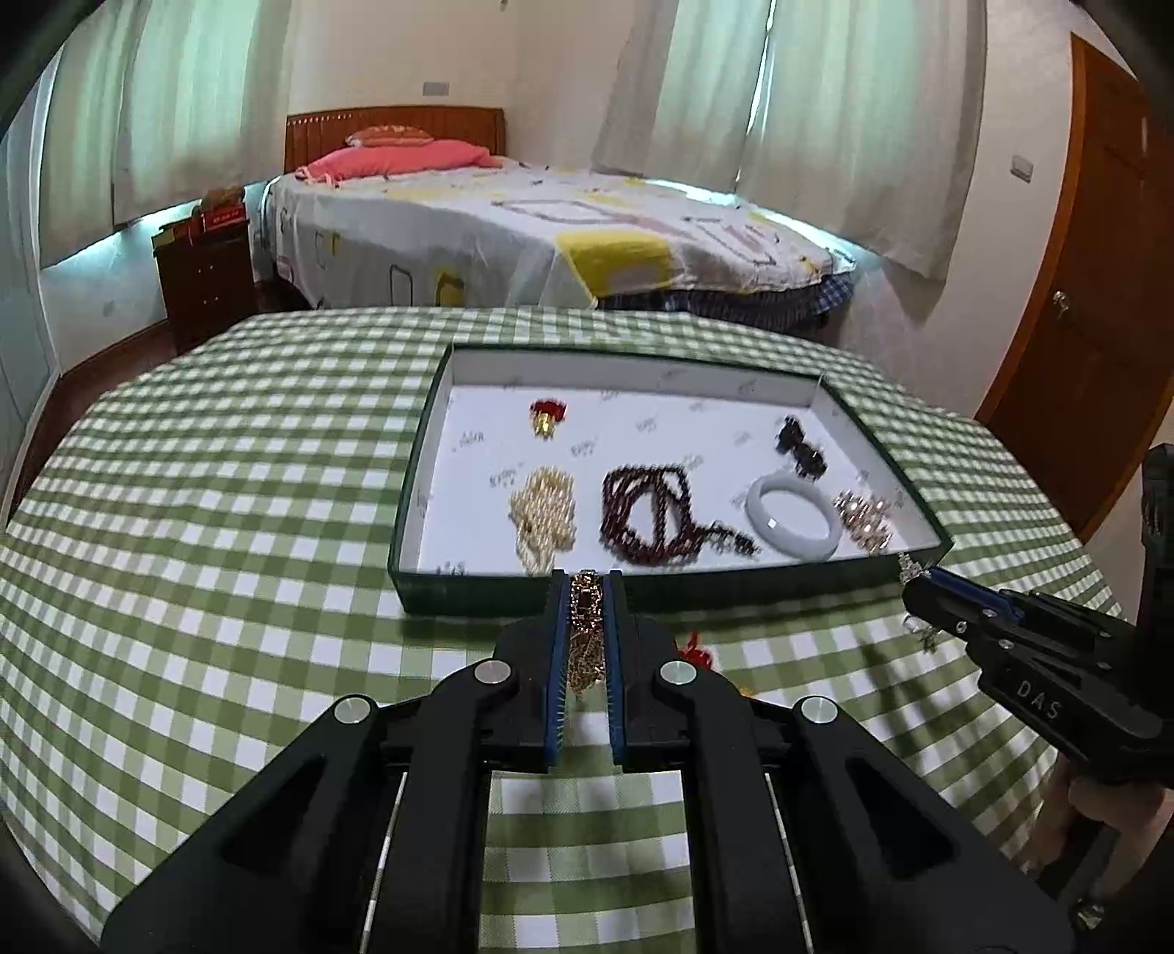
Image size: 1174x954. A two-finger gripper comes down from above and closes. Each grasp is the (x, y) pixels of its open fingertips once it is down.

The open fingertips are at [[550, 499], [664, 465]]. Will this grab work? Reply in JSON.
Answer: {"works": false, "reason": "slips"}

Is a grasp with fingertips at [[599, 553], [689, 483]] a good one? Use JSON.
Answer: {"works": true}

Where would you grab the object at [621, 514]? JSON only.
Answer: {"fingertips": [[582, 544], [702, 501]]}

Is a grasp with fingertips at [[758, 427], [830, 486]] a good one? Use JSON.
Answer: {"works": false, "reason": "slips"}

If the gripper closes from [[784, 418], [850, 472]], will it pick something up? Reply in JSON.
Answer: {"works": false, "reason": "slips"}

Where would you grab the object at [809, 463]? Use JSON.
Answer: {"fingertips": [[773, 420], [828, 483]]}

